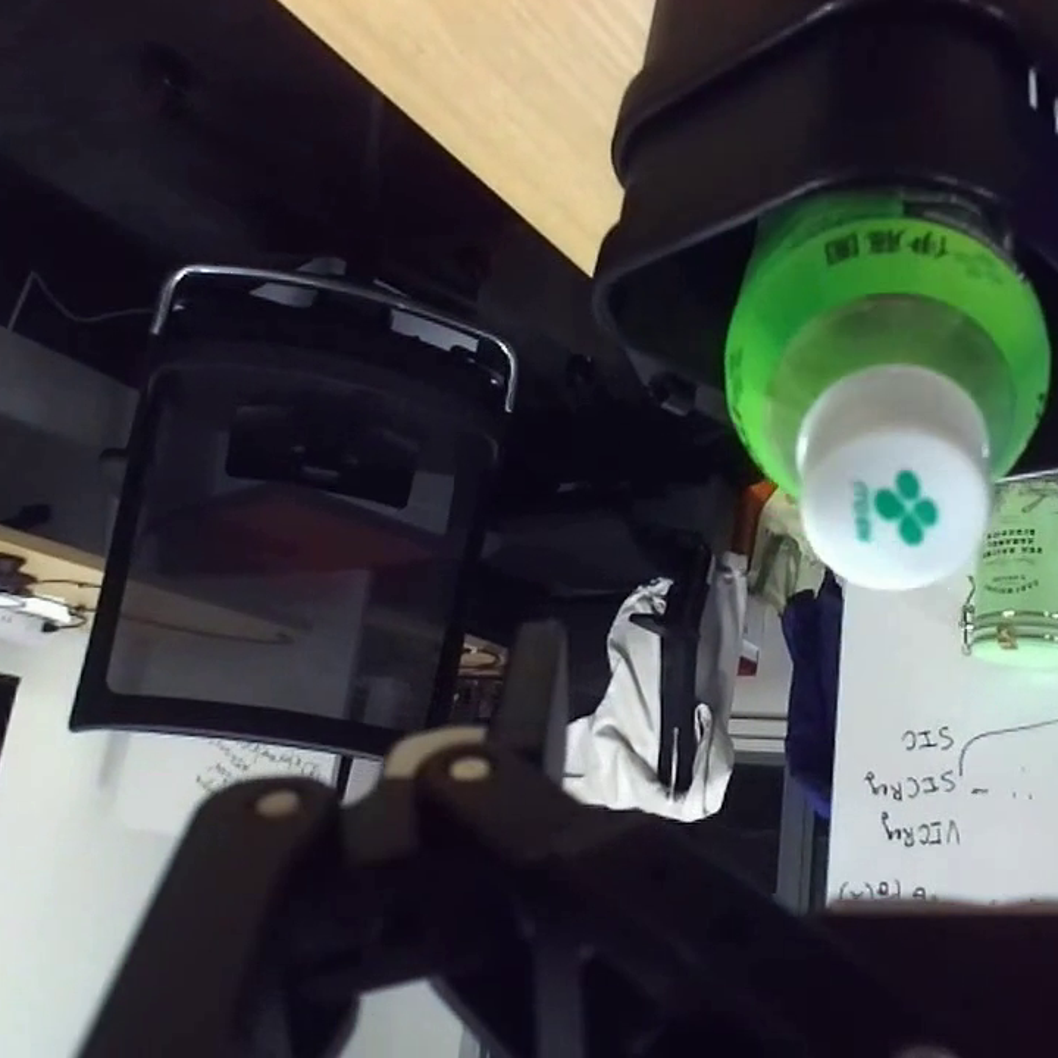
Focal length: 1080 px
* **the cap seen at (891, 438) measured width:** 29 mm
* **the bottle seen at (883, 343) aperture needed:** 65 mm
* **line length the cap seen at (891, 438) to the bottle seen at (883, 343):** 31 mm
